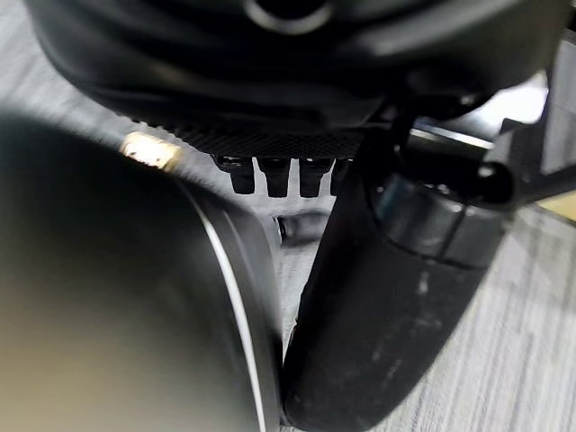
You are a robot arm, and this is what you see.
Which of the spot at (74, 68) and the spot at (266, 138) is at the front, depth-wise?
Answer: spot at (74, 68)
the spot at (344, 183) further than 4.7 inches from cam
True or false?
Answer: false
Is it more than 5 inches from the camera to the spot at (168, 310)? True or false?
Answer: false
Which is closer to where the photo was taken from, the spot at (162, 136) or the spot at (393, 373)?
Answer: spot at (393, 373)
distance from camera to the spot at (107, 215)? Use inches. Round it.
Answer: 3
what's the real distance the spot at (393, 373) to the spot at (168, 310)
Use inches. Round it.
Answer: 2
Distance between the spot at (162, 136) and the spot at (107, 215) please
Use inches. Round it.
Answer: 24
